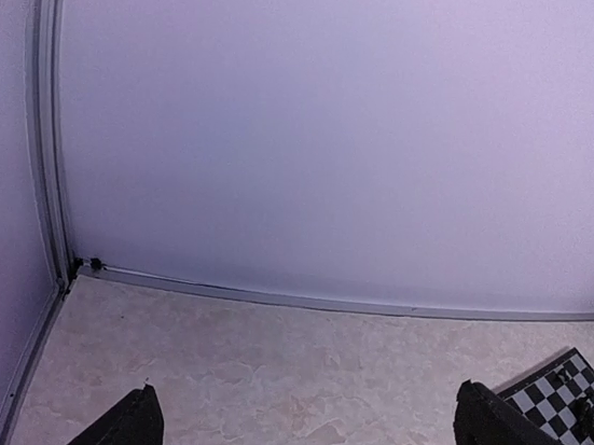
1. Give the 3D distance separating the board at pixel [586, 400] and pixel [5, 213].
roughly 83.0 centimeters
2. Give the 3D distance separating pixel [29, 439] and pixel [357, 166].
roughly 47.5 centimeters
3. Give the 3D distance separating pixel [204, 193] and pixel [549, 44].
roughly 46.7 centimeters
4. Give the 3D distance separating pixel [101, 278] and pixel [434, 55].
roughly 51.0 centimeters
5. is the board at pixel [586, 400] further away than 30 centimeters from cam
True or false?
true
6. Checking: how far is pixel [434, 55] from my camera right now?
roughly 37.0 centimeters
